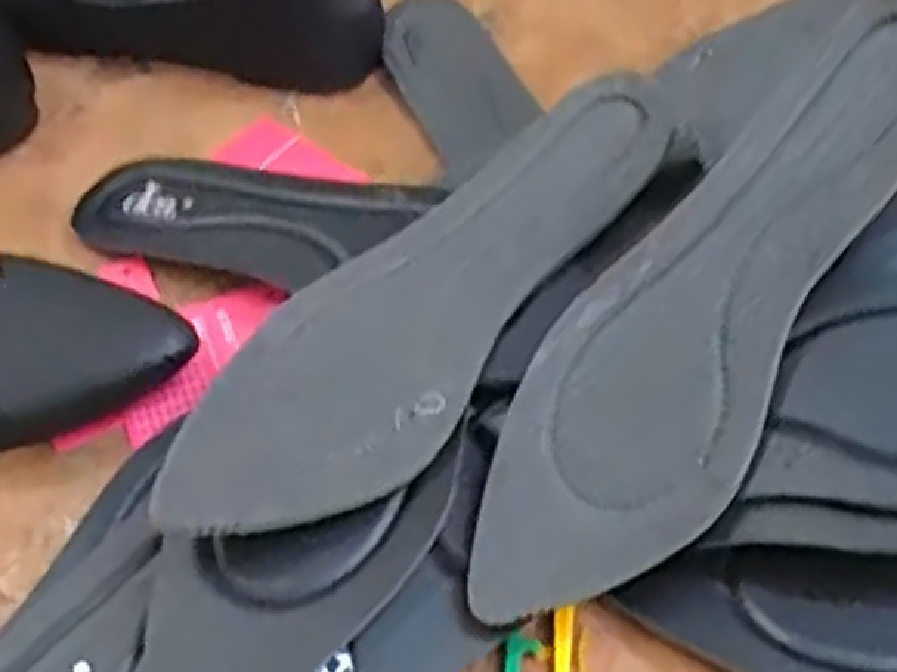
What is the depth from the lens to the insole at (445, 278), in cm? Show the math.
Edge pixels: (617, 75), (225, 535)
Real span parallel to the image plane ≈ 22.0 cm
Span in pixels = √((617 - 225)² + (535 - 75)²) = 604 px
Focal length ≈ 1140 px
Depth = focal length × real span / span in pixels = 1140 × 22.0 / 604 = 41.5 cm
